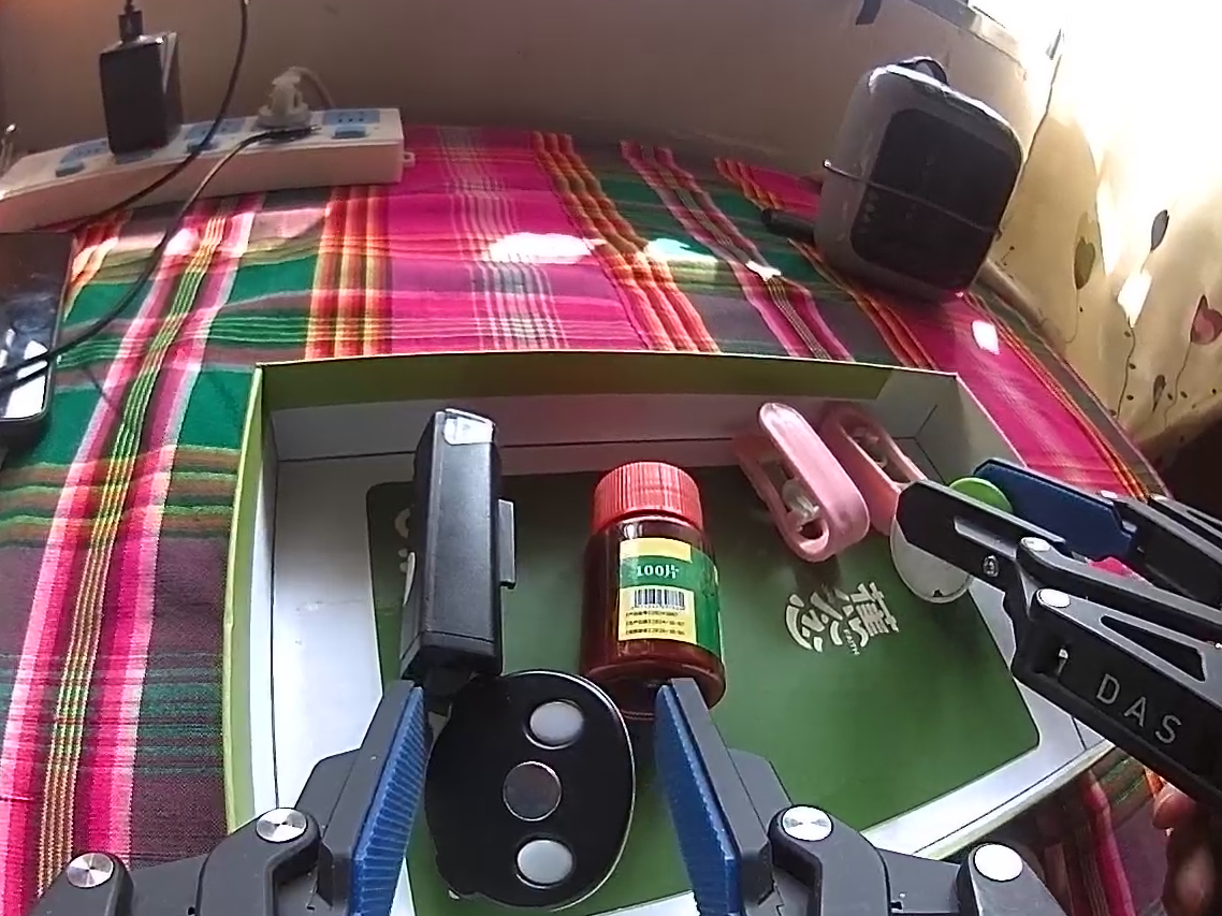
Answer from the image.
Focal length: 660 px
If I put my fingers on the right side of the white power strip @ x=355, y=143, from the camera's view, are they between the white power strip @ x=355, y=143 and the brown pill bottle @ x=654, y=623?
Yes

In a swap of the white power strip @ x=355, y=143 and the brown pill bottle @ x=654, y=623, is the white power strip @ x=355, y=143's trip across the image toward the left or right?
Right

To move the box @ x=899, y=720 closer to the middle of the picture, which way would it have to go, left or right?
Left

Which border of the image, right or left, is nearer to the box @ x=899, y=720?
Right

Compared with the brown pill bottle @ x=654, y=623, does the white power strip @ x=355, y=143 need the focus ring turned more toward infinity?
Yes

